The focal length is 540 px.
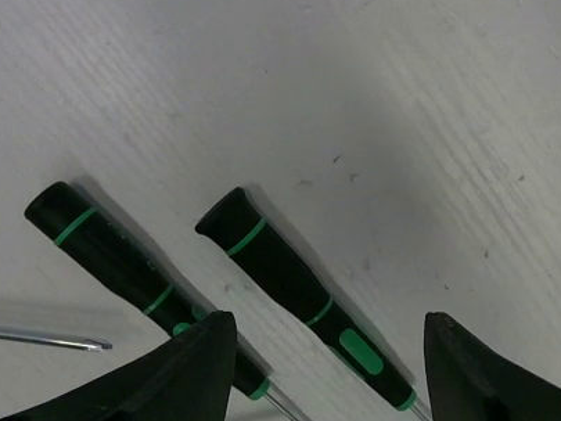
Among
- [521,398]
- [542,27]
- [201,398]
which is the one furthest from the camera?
[542,27]

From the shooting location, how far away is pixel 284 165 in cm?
17.7

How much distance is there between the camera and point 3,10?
176 mm

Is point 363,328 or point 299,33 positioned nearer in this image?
point 299,33

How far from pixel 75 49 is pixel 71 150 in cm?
3.1

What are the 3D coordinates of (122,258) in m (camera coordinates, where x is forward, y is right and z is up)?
(0.180, -0.050, -0.016)

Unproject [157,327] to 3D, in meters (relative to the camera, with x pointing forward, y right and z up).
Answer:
(0.196, -0.044, -0.042)

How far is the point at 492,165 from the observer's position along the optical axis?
170mm

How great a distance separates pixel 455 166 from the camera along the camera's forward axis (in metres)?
0.171

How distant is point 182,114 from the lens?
0.177 m

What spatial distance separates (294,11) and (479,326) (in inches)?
4.74

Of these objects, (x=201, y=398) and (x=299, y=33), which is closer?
(x=201, y=398)

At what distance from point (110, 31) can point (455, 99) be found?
106 mm

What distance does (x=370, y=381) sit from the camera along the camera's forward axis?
0.604 feet

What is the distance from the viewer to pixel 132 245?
0.184 meters

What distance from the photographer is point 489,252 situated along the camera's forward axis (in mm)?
176

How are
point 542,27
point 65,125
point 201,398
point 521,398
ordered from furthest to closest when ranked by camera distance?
point 65,125 → point 542,27 → point 201,398 → point 521,398

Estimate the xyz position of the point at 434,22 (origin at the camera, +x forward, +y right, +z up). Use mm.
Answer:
(162, 46, 56)

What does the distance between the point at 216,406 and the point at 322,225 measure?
0.073 m

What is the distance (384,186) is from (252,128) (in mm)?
46

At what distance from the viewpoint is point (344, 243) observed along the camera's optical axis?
0.181m

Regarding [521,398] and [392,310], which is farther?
[392,310]

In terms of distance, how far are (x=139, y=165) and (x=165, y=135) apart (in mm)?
13
